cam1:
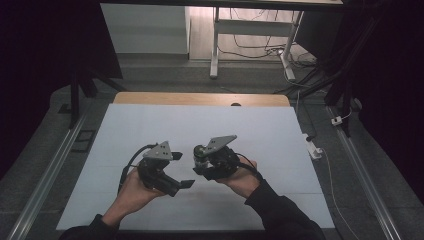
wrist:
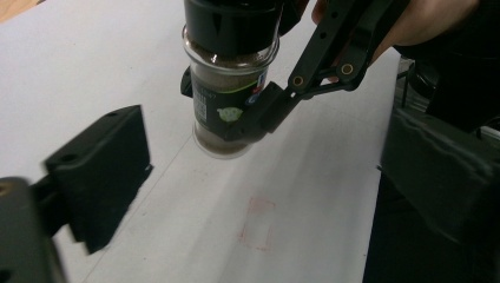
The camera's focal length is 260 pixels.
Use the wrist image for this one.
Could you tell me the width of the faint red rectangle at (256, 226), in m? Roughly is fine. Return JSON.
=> {"value_m": 0.02}
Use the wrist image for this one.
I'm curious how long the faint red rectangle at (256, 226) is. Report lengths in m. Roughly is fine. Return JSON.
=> {"value_m": 0.05}
